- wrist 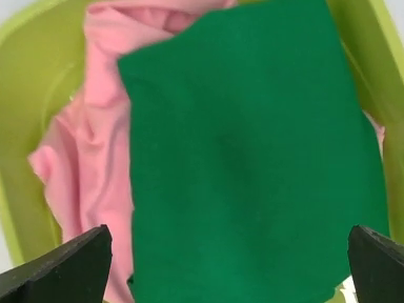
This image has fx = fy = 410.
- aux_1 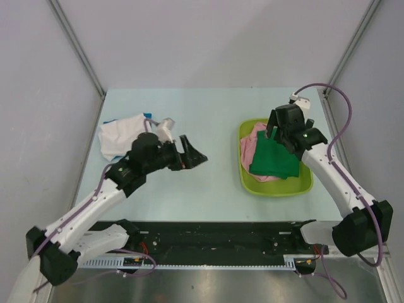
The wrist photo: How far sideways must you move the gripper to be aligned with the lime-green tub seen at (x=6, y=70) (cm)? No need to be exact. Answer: Roughly 15cm left for the lime-green tub seen at (x=6, y=70).
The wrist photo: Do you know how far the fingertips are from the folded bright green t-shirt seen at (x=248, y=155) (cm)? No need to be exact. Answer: Looks like 13cm.
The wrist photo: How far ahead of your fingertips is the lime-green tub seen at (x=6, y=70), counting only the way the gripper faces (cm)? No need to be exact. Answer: 16cm from the fingertips.
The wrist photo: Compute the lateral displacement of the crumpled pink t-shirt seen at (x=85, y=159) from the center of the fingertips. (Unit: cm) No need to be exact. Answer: About 11cm left, I think.
